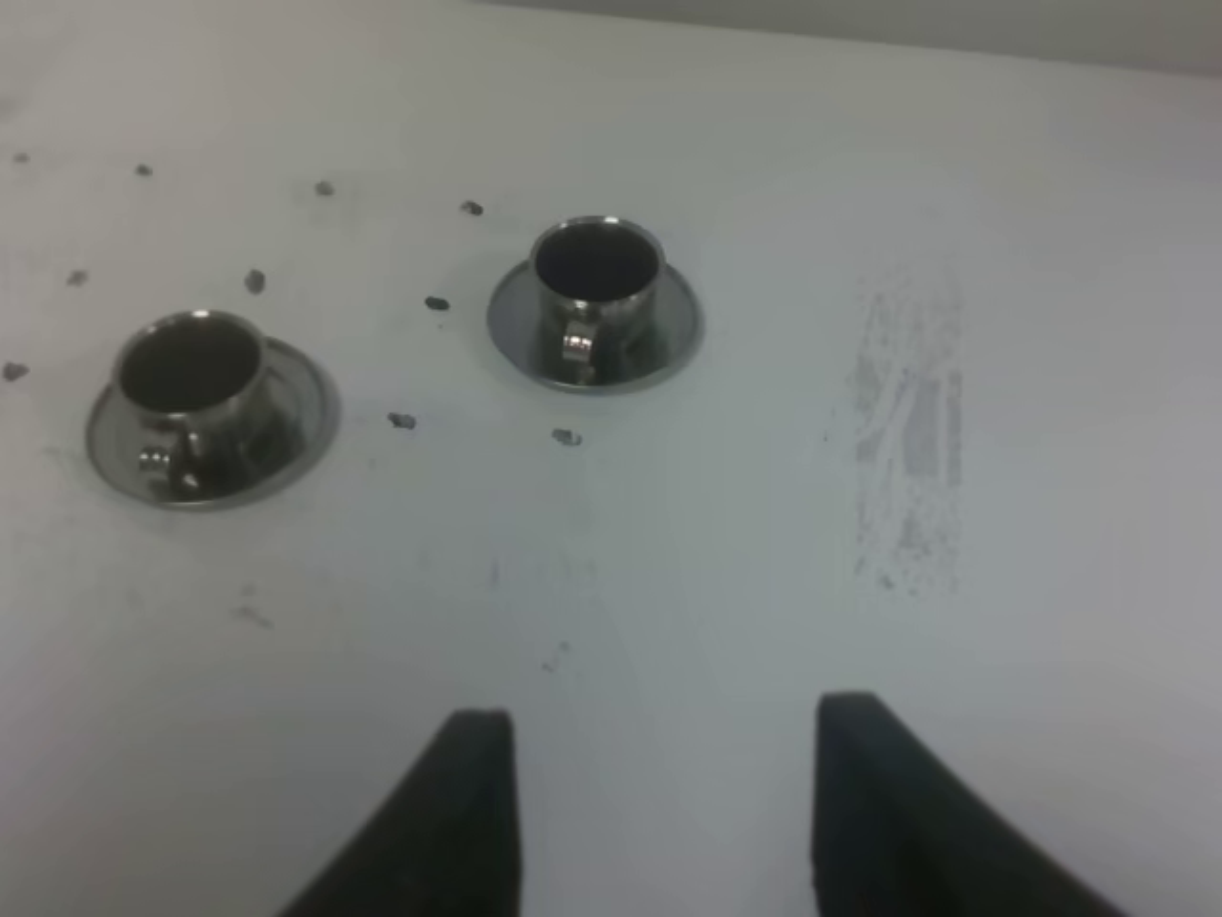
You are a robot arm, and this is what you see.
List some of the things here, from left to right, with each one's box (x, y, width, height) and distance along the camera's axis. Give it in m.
- metal saucer: [86, 338, 254, 172]; 0.484 m
- metal cup: [113, 311, 170, 186]; 0.462 m
- metal saucer: [487, 262, 216, 132]; 0.511 m
- metal cup: [529, 216, 137, 153]; 0.496 m

